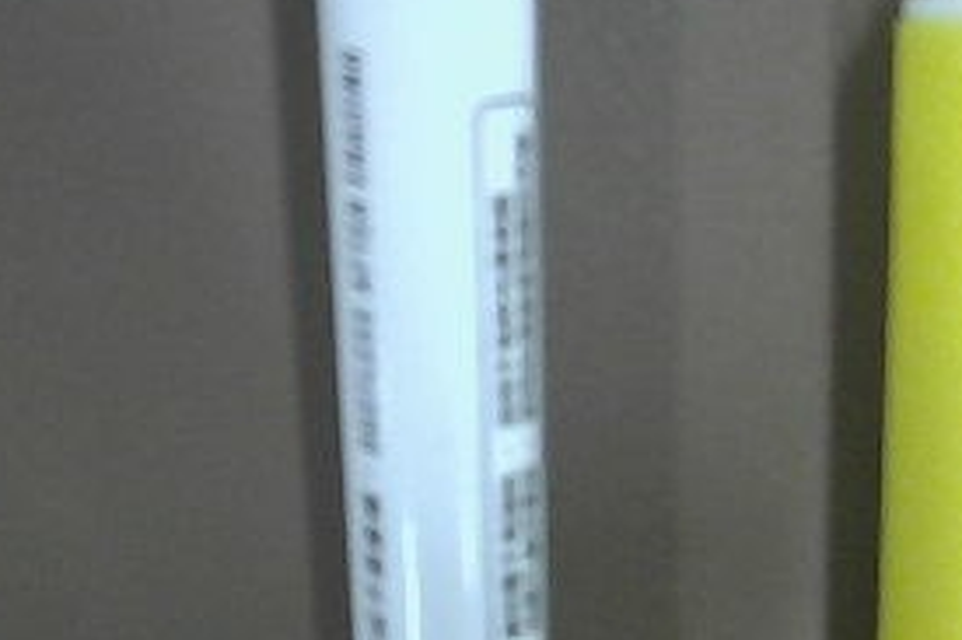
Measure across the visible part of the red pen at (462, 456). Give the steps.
Actual size ≈ 1.5 cm
Endpoints: (343, 458), (542, 455)
Size in the image = √((542 - 343)² + (458 - 455)²) = 199 px
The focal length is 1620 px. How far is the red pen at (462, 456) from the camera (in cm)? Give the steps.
Distance from the camera = focal length × actual size / size in the image = 1620 × 1.5 / 199 = 12.2 cm
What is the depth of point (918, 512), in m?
0.125
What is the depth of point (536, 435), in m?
0.126
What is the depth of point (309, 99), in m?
0.127
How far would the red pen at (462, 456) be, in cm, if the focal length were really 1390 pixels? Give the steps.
Distance from the camera = focal length × actual size / size in the image = 1390 × 1.5 / 199 = 10.5 cm
